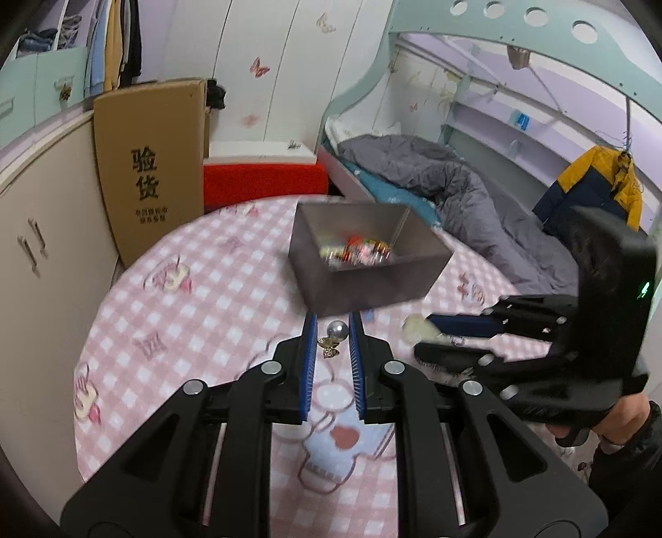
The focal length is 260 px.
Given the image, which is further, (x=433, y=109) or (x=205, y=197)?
(x=433, y=109)

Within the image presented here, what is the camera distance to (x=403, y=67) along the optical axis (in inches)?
57.66

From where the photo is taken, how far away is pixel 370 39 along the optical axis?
1246 mm

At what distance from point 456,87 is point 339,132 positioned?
125.5 cm

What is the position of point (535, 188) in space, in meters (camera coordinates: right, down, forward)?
(1.400, -0.460, 1.315)

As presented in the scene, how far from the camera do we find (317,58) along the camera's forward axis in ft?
4.139

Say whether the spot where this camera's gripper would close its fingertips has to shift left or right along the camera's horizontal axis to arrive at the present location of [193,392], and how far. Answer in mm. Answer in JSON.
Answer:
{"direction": "left", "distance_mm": 44}

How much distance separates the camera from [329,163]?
156.5 centimetres

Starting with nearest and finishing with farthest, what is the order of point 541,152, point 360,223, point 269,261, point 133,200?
point 269,261
point 360,223
point 133,200
point 541,152

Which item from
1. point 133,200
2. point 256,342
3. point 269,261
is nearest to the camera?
point 256,342

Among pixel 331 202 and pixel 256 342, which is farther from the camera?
pixel 331 202

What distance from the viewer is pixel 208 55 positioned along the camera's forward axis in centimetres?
99.7

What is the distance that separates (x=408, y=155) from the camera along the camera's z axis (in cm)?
142.3

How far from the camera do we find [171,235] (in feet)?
0.844

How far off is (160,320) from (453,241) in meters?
0.428

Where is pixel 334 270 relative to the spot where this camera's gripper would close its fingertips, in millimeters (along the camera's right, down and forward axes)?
(2, -24, 56)

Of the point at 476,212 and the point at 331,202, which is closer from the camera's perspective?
the point at 331,202

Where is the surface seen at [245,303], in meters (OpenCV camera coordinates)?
(-0.079, 0.044, 0.220)

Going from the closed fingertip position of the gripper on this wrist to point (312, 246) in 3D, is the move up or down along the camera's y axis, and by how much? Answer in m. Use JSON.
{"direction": "up", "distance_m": 0.042}

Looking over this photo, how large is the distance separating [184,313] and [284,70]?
1.604m

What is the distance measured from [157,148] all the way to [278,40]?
3.359 feet

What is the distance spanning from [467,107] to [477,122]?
18.9cm

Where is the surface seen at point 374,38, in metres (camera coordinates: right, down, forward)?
(0.283, -1.470, 1.252)

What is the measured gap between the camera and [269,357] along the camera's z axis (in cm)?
18.7

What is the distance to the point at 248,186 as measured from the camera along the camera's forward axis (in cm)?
134.5

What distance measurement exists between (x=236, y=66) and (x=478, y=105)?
6.087 ft

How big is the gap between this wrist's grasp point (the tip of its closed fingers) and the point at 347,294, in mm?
84
